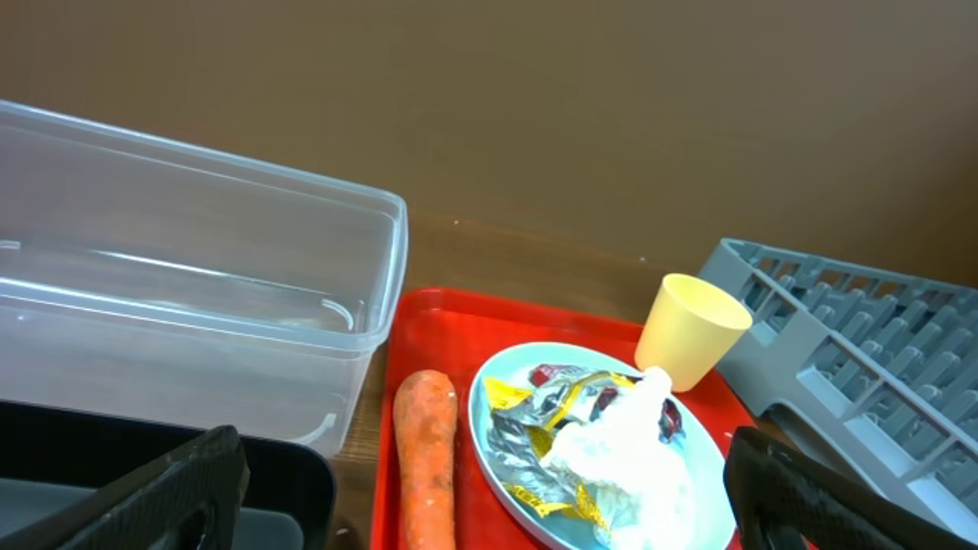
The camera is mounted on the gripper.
(1) the move, not forward, that aims the claw at the light-blue plate at (708, 474)?
Solution: 0.153 m to the right, then 0.203 m down
